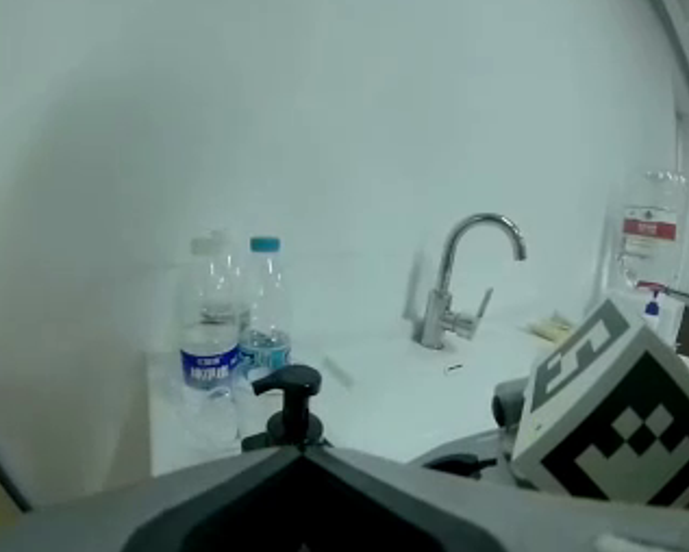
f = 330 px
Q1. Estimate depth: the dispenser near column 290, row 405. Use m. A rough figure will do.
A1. The dispenser near column 290, row 405 sits about 0.23 meters away.

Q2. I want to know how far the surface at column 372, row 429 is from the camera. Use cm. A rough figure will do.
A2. About 40 centimeters from the camera.

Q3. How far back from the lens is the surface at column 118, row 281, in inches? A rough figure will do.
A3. The camera is 15 inches from the surface at column 118, row 281.

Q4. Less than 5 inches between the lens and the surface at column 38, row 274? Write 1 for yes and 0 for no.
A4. 0

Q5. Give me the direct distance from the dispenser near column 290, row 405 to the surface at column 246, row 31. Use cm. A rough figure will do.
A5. 49 centimeters or so.

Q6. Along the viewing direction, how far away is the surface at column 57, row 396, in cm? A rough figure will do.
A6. The depth is 35 centimeters.

